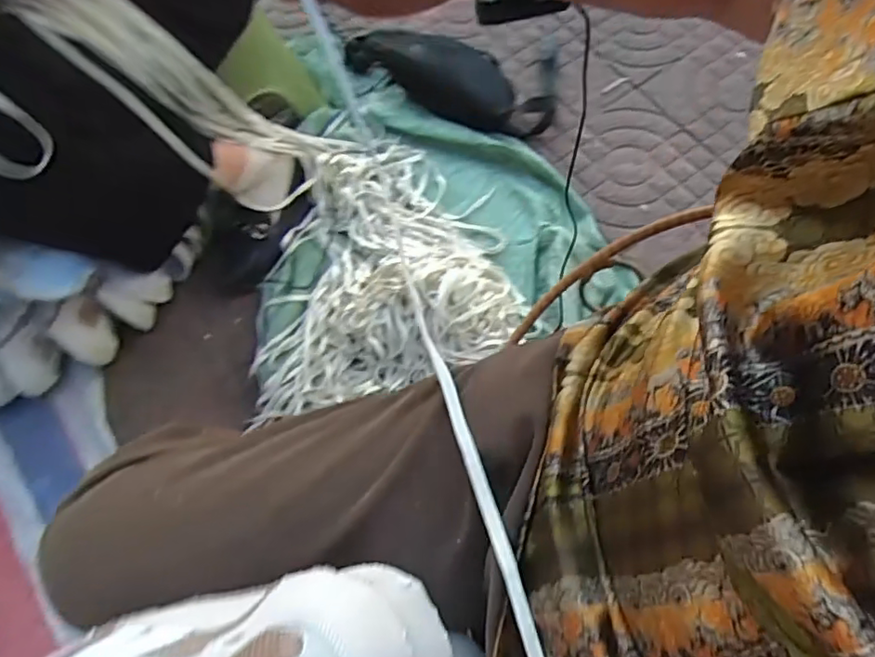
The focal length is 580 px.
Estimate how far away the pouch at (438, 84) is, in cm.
101.4
